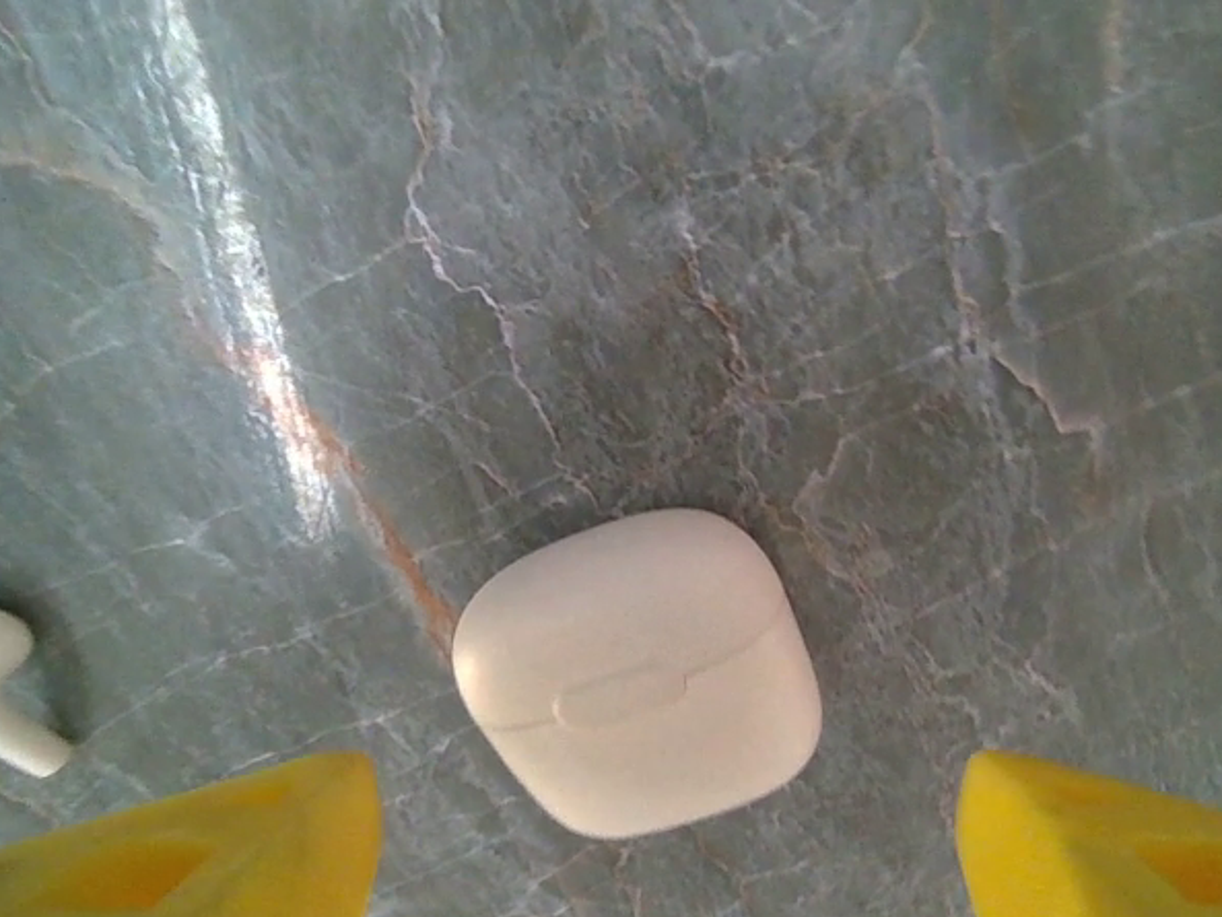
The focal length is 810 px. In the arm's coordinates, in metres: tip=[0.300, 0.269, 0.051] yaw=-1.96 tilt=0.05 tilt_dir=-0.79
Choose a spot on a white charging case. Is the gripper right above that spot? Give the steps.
White charging case: at (637, 678)
Where the gripper would land: (667, 732)
Offset right in the image ≈ -0.004 m
Offset up in the image ≈ 0.009 m
Image right, in the arm's axes = (cos(yaw), sin(yaw)) = (cos(-1.96), sin(-1.96)) = (-0.379, -0.925)
Image up, in the arm's axes = (-sin(yaw), cos(yaw)) = (0.925, -0.379)
Move = offset right × image right + offset up × image up = -0.004 × (-0.379, -0.925) + 0.009 × (0.925, -0.379) = (0.010, 0.000) m
New position = tip + move = (0.300, 0.269) + (0.010, 0.000) = (0.310, 0.269) m
Distance to move = √(0.010² + 0.000²) = 0.010 m
Lined up (within 0.02 m)? 0.010 < 0.02, so yes
